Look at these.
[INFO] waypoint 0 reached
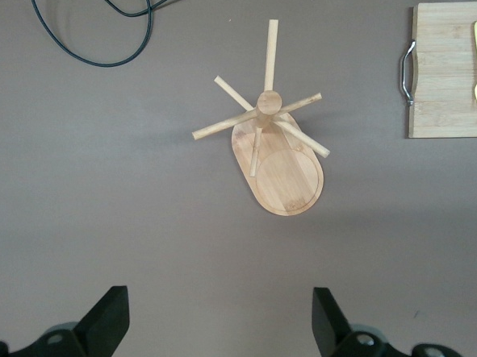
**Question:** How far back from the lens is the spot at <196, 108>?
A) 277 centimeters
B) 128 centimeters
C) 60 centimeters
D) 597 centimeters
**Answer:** C)

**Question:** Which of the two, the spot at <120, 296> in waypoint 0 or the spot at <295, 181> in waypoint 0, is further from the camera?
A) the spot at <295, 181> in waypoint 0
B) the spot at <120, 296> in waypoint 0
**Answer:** A)

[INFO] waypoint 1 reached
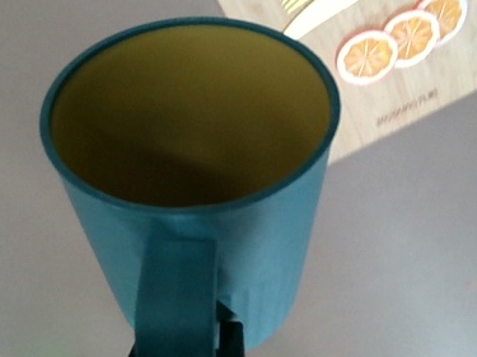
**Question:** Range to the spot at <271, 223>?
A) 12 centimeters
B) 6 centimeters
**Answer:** A)

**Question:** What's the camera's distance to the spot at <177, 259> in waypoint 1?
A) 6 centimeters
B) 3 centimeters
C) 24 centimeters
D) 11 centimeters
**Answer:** D)

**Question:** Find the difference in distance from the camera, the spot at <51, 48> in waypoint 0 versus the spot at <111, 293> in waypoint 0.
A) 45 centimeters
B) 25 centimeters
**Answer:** A)

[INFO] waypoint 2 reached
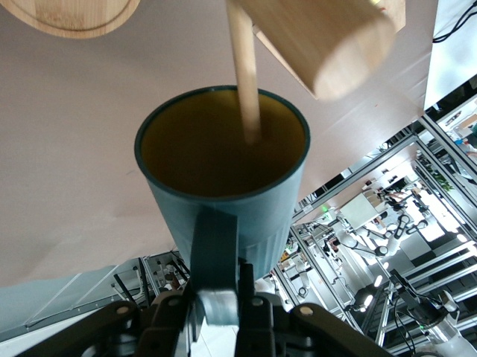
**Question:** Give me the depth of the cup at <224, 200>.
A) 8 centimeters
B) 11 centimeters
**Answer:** B)

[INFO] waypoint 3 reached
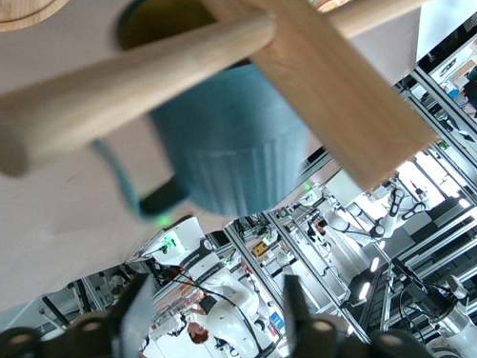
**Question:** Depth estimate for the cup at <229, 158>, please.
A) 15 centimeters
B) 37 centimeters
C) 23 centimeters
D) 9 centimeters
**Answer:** A)

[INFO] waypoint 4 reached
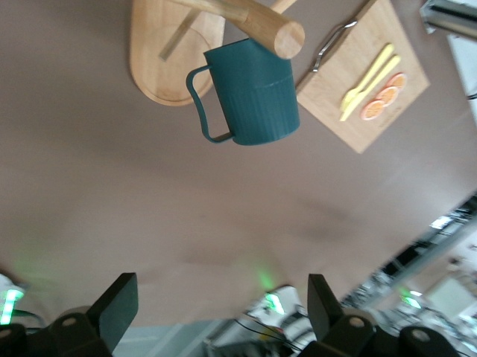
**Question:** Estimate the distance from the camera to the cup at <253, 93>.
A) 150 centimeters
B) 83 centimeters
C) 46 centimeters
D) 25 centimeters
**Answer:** D)

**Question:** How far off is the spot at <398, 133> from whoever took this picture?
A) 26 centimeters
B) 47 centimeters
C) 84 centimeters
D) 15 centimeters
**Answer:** C)

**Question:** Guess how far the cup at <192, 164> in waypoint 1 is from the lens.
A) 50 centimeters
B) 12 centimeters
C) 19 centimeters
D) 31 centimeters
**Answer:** C)

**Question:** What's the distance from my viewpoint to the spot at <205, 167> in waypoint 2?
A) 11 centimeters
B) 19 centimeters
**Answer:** B)

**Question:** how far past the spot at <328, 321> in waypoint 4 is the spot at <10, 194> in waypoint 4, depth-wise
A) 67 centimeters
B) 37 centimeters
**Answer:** B)

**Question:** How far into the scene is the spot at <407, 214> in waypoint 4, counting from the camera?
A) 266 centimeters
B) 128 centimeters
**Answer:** B)

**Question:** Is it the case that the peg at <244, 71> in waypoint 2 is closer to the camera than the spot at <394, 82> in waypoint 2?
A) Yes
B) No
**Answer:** A)

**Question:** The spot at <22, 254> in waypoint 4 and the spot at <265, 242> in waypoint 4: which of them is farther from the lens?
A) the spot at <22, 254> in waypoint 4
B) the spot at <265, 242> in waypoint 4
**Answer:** B)

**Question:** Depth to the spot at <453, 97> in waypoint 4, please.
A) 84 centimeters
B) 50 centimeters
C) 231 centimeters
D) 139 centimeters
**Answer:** A)

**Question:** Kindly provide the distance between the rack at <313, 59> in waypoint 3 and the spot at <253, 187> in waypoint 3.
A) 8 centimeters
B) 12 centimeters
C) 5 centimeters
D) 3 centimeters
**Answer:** A)

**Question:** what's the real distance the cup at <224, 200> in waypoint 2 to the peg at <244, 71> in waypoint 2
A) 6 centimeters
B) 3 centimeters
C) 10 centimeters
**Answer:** A)

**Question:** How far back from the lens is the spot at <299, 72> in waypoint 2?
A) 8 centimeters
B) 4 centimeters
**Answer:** A)

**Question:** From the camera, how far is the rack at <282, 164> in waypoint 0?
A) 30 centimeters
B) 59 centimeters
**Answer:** B)

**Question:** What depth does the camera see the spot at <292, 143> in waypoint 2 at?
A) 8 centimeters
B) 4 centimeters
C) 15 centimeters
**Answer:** C)

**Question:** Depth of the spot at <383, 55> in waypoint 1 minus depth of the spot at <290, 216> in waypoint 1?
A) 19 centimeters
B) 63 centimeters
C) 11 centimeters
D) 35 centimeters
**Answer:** D)

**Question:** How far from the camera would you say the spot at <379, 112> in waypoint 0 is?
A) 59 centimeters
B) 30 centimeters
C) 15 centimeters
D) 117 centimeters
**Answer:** A)

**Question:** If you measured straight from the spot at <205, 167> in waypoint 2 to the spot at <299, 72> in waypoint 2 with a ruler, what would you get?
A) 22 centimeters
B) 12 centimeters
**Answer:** B)

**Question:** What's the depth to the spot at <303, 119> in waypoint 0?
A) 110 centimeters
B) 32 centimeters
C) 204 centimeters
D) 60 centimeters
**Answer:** D)

